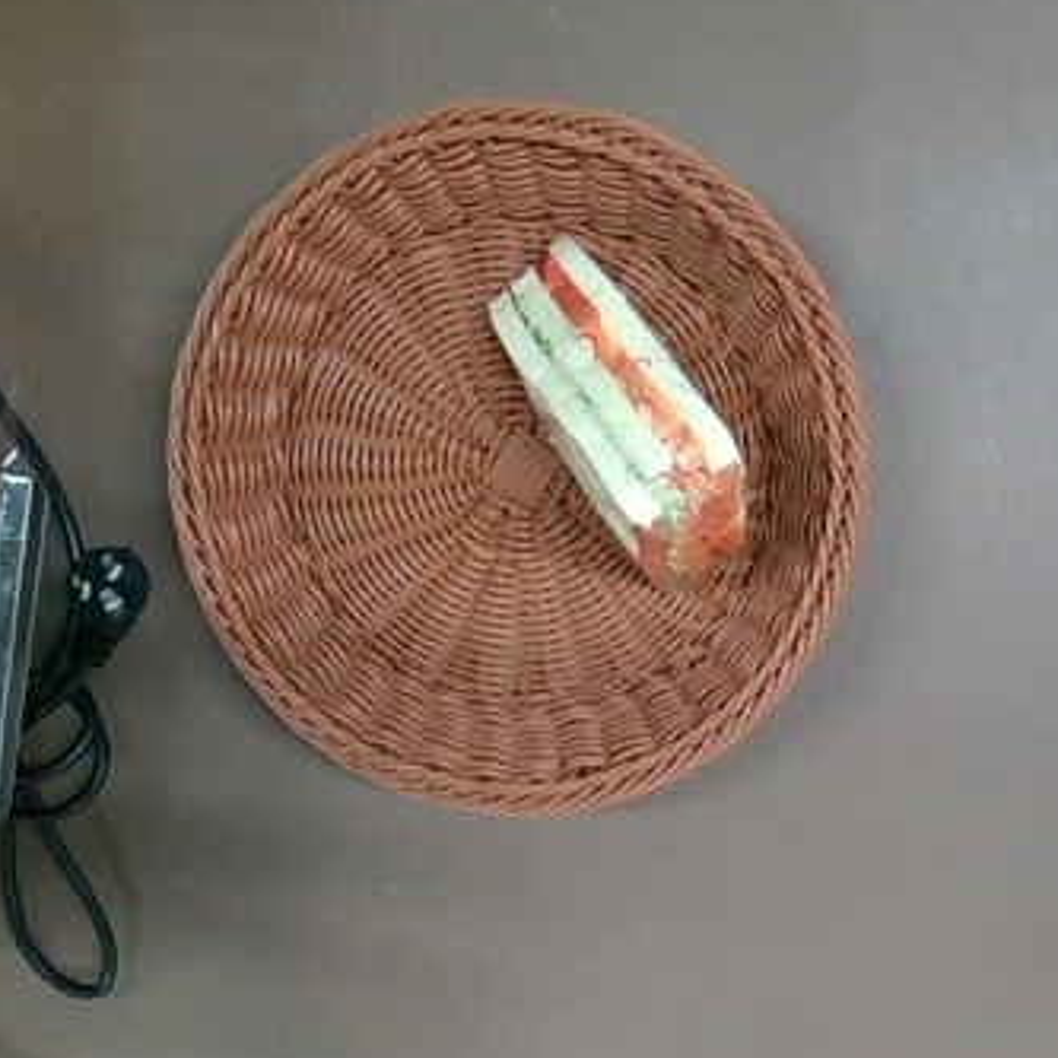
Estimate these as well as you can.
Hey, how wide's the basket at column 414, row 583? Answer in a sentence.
My estimate is 11.3 inches.
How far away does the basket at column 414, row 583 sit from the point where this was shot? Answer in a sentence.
The basket at column 414, row 583 sits about 22.0 inches away.
